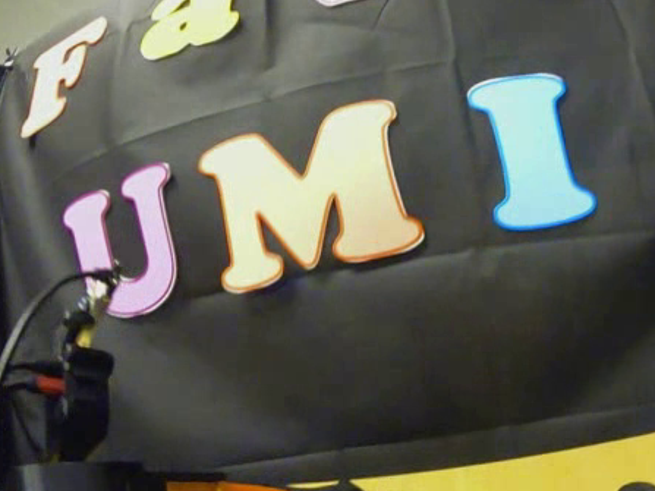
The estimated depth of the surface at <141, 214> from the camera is eighty-nine centimetres.
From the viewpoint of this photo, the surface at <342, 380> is eighty centimetres away.
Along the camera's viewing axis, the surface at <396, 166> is seventy-nine centimetres out.
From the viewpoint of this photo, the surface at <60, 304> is ninety-six centimetres away.
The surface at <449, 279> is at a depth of seventy-five centimetres.
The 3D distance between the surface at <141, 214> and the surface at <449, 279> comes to fifty-nine centimetres.
